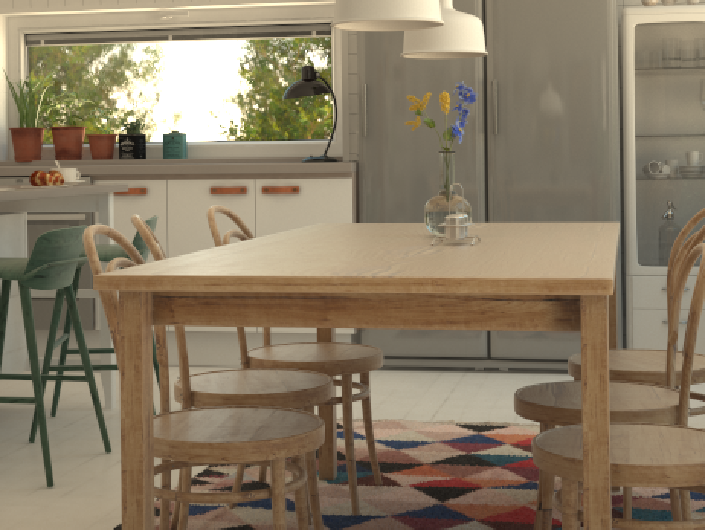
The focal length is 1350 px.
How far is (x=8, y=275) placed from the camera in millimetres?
4047

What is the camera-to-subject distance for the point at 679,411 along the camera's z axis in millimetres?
2938

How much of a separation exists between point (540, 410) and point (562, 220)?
9.90 feet

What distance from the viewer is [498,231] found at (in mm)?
3570

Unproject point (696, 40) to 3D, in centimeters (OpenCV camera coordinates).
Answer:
(148, -96, 578)

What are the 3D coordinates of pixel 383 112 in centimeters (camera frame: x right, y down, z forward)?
(14, -68, 600)

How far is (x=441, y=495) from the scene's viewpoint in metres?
3.84

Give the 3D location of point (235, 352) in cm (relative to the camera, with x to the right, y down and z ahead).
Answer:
(-54, 40, 625)

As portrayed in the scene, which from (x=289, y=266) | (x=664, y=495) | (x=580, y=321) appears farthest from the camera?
(x=664, y=495)

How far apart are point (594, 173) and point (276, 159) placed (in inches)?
64.2

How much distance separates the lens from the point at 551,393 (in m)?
3.11

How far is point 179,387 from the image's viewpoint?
3.23 m

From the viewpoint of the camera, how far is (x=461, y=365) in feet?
19.8

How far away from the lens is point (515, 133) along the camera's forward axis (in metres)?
5.90

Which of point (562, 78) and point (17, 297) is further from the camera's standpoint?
point (562, 78)

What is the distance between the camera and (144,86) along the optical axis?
273 inches

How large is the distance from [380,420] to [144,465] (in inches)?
98.7

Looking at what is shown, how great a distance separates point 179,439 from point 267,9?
4.40 meters

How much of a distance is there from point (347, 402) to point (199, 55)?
3624 mm

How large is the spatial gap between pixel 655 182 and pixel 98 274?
146 inches

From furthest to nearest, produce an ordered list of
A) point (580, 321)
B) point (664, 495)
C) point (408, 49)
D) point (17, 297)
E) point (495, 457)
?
point (17, 297), point (495, 457), point (664, 495), point (408, 49), point (580, 321)

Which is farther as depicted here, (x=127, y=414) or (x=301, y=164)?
(x=301, y=164)
